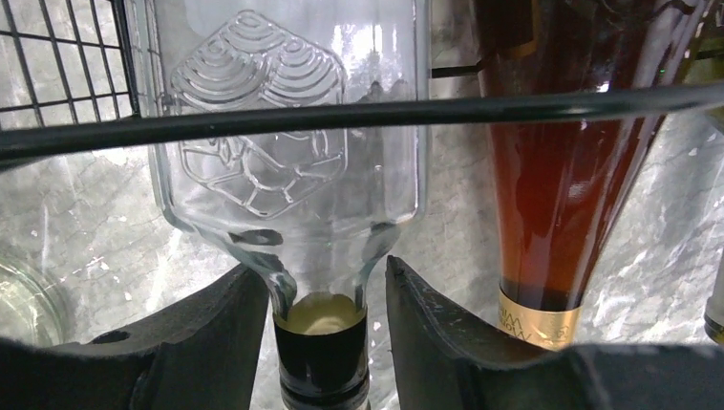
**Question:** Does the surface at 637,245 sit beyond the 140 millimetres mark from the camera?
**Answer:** yes

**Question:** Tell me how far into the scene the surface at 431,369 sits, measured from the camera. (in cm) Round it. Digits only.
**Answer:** 7

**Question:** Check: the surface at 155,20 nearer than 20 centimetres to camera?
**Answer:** yes

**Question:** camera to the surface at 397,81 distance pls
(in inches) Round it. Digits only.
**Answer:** 4

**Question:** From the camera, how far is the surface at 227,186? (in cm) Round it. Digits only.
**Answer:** 9

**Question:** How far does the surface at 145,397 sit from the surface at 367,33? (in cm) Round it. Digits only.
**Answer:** 7

